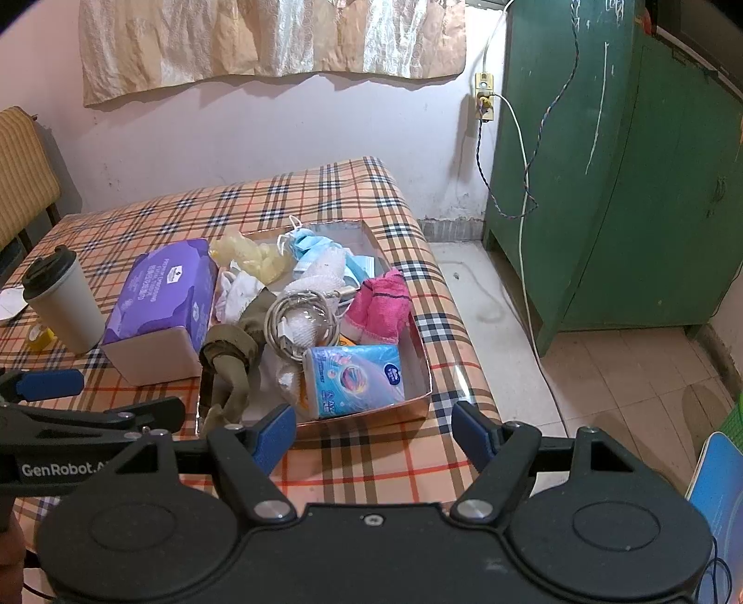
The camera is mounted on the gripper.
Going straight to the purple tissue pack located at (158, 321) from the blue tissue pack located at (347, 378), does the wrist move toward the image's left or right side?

left

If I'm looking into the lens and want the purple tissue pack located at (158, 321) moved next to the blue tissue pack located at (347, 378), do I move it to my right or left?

left

